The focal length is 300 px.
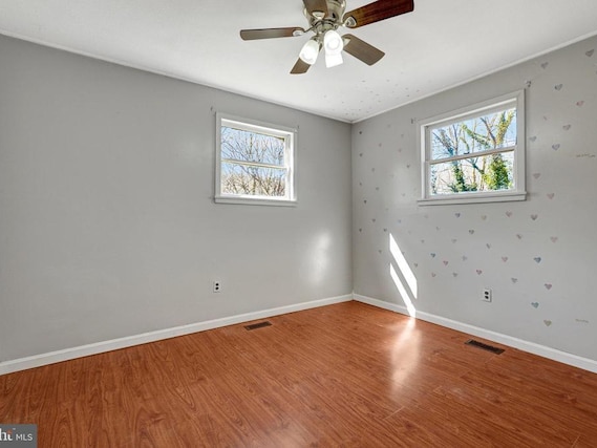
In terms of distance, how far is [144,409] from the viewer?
1.85m

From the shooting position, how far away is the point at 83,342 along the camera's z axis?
8.41ft

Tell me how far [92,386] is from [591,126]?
410cm

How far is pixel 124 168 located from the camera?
108 inches

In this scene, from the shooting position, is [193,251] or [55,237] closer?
[55,237]

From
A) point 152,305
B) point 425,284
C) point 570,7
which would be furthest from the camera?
point 425,284

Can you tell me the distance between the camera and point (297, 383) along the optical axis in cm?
215

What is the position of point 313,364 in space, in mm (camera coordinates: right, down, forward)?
(119, 1119, 2427)

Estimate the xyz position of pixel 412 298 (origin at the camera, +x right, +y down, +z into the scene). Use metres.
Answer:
(1.36, 0.88, 3.61)

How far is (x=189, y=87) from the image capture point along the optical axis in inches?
122

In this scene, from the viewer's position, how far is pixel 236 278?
3.38 m

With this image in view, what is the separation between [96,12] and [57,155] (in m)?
1.13

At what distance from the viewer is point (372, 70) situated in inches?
113

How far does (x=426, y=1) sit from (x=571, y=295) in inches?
96.7

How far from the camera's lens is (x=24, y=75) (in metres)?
2.36

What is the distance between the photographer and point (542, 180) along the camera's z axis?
256 centimetres

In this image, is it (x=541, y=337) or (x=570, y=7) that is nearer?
(x=570, y=7)

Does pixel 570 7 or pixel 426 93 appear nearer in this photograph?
pixel 570 7

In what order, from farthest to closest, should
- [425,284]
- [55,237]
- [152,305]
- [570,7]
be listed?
[425,284] → [152,305] → [55,237] → [570,7]

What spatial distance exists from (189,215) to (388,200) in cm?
240

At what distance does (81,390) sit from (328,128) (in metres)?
3.75

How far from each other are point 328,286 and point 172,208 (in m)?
2.27

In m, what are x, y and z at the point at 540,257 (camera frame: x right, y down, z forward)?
(2.06, 0.29, 2.58)
